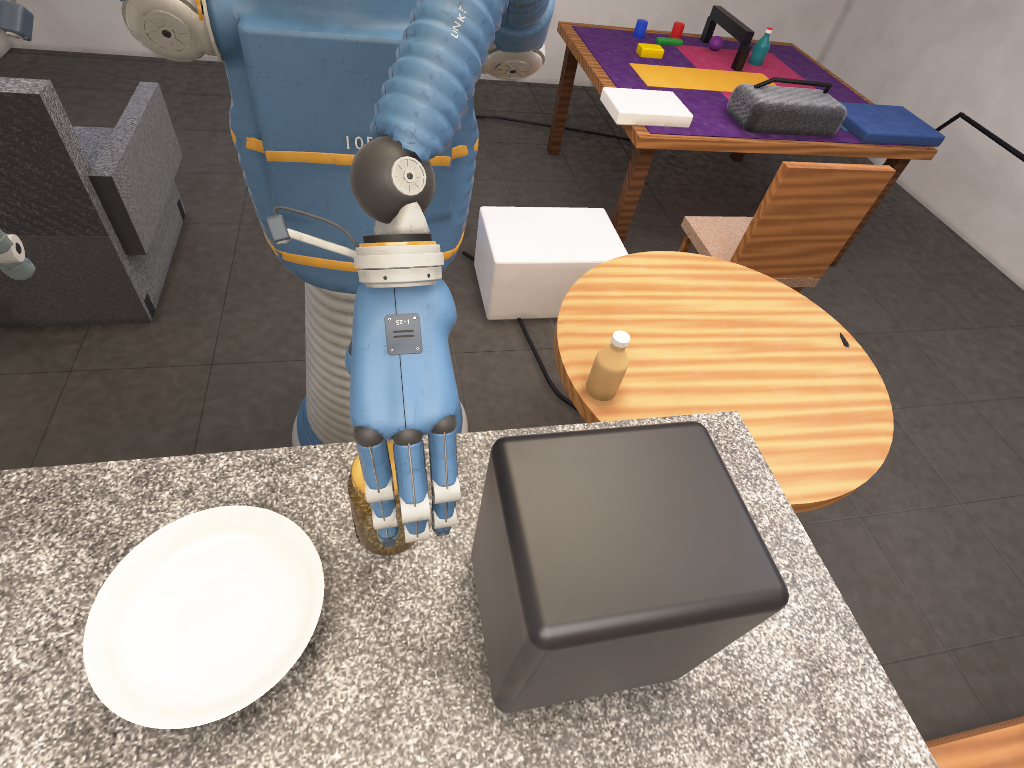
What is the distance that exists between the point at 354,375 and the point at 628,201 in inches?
92.88

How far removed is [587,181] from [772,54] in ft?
4.25

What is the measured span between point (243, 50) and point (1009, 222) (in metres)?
4.36

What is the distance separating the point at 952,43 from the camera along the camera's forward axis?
12.049 ft

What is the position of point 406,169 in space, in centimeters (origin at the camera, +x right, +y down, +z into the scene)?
(-9.8, -19.9, 50.8)

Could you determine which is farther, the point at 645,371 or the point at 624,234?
the point at 624,234

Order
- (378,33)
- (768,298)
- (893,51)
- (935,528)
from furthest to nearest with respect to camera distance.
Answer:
1. (893,51)
2. (935,528)
3. (768,298)
4. (378,33)

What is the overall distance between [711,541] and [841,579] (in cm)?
176.2

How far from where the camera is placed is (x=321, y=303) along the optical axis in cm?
132.3

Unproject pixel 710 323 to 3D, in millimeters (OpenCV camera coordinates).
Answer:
(559, -170, 1543)

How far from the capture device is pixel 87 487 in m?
0.79

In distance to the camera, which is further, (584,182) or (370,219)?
(584,182)

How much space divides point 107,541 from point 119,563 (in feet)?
0.33

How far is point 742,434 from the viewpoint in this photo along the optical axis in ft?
3.38

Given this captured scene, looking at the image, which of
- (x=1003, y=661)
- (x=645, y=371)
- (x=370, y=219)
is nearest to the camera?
(x=370, y=219)

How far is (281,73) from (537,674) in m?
0.97

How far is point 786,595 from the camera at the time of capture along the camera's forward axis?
514 millimetres

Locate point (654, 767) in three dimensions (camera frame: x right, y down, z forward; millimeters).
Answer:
(173, 464, 664)

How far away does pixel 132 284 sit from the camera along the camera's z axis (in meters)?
2.10

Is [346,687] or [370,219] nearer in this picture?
[346,687]

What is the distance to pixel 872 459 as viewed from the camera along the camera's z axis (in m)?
1.29

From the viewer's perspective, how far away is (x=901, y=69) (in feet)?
13.23

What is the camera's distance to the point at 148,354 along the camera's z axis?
214.4 centimetres
